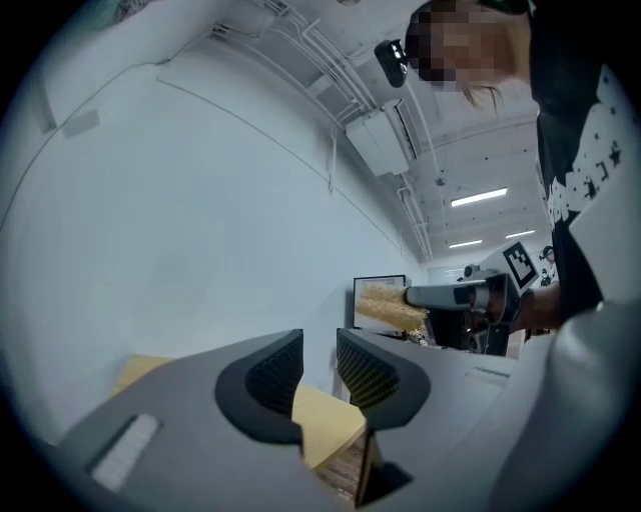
Operator: Am I right that the point at (264,298) is closer to the camera than the point at (324,127), or not?
Robot: Yes.
Operator: More than 100 cm between the camera and the point at (428,173)?
Robot: Yes.
Operator: how far away is the point at (426,214) from the camera in this shot
Answer in cm. Leave out the unit.
Robot: 387.4
Operator: For the point at (325,280) and the point at (284,271), how much farther from the camera is the first, in cm? Leave out the unit.
Robot: 23.8
Operator: Give the depth of the point at (389,335) relative to the camera. Answer in cm. Leave out the unit.
Robot: 95.4
Operator: In three-dimensional space, how far apart are the point at (426,214) and the point at (264,298), in cm? Leave out the unit.
Robot: 489.0
